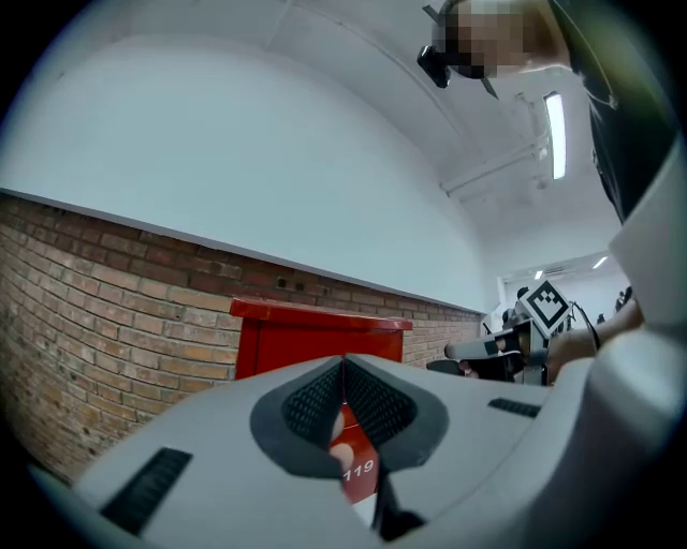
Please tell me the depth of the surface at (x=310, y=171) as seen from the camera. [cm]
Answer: 60.4
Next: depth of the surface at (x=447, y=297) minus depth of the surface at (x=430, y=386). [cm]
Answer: 110.9
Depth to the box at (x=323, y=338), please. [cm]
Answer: 25.0
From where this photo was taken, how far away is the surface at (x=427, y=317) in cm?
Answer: 116.9
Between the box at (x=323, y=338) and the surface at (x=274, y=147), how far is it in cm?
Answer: 71.4
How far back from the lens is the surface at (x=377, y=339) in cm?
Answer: 30.9
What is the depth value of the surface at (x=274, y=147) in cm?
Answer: 52.2
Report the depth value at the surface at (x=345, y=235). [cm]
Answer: 65.3
